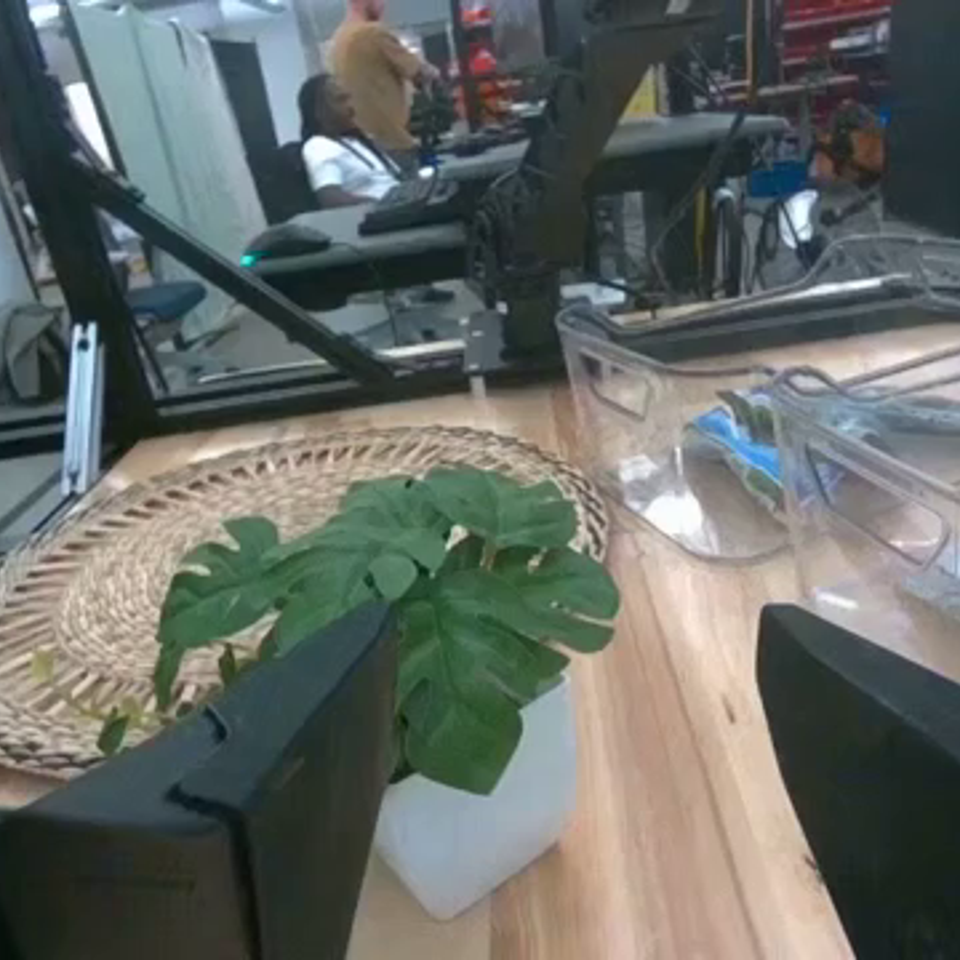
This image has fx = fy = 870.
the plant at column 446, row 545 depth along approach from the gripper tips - 117 millimetres.
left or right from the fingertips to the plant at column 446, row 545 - Left.
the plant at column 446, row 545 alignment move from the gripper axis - Left by 25 millimetres, down by 41 millimetres.
